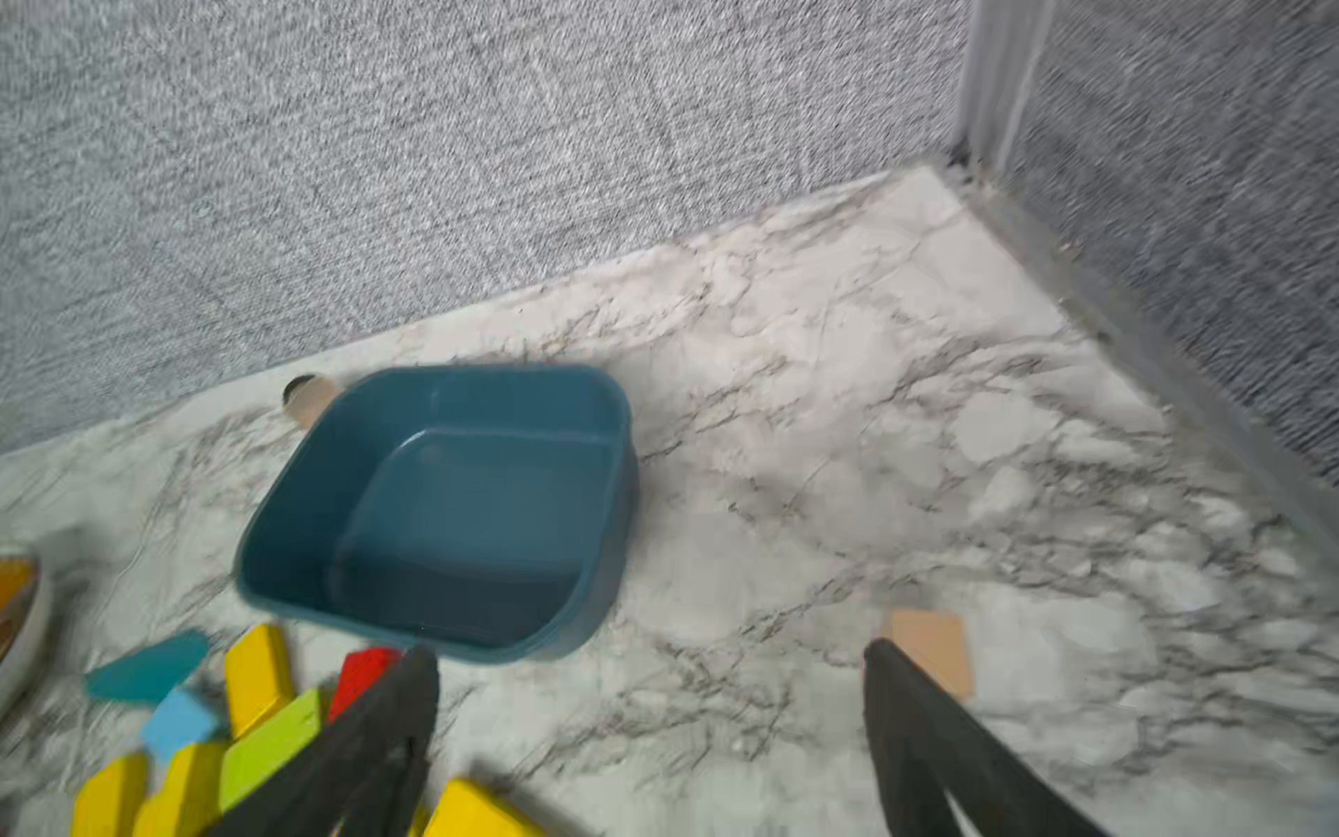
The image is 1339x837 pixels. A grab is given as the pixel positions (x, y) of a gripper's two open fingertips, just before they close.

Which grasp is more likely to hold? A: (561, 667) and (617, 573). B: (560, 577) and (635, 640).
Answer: B

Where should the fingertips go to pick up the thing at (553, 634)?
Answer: [[582, 552], [648, 589]]

